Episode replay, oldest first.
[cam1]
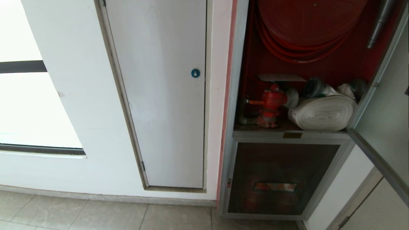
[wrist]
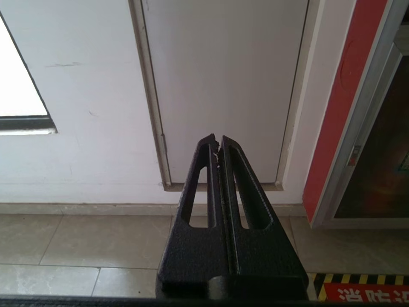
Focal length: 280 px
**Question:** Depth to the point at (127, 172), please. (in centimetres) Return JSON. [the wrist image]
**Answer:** {"estimate_cm": 125.2}

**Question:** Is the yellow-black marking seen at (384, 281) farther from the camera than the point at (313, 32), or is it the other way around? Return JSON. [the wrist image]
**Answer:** {"estimate": "yellow-black marking seen at (384, 281)"}

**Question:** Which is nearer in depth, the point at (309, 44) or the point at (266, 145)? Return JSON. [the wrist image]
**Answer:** {"estimate": "point at (309, 44)"}

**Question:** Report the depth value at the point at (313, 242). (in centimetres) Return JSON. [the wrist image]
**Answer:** {"estimate_cm": 127.0}

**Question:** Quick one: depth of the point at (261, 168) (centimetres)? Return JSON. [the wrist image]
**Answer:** {"estimate_cm": 125.8}

